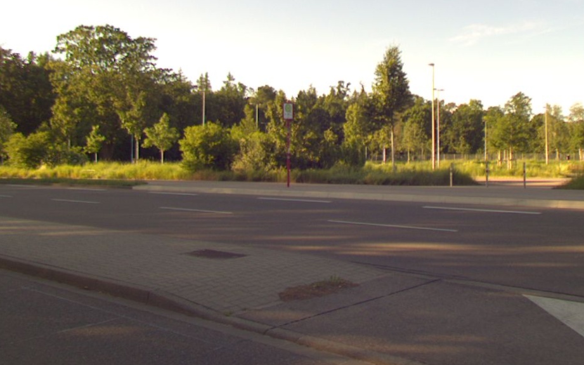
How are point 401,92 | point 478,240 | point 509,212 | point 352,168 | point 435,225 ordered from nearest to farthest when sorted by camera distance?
point 478,240
point 435,225
point 509,212
point 401,92
point 352,168

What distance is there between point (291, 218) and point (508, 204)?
19.2 feet

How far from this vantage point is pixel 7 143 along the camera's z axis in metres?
52.3

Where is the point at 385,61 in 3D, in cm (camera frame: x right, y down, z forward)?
(439, -545, 2894)

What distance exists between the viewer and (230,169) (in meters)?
35.1

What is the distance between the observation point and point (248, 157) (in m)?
33.9

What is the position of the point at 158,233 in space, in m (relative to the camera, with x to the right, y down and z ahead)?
(-2.51, 0.92, 12.19)

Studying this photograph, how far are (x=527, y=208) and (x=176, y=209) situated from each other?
8.98 meters

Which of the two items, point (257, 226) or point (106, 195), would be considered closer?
point (257, 226)

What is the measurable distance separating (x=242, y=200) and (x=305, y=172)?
13662 millimetres

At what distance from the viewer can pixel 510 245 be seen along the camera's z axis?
9.33 metres

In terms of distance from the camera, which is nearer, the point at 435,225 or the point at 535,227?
the point at 535,227

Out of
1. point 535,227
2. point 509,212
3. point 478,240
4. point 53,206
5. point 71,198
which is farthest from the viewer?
point 71,198

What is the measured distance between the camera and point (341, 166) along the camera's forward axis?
31.3 m

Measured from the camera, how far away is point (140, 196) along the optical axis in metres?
22.9

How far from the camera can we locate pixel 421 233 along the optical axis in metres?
11.0

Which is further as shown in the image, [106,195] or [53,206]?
[106,195]

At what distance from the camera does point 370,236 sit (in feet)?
35.5

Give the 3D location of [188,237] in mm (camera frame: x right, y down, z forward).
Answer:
(-1854, 934, 11527)

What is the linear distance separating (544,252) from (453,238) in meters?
1.78

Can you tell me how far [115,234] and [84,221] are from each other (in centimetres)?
398

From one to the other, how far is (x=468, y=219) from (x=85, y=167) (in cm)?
3540

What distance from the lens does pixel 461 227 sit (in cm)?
1180
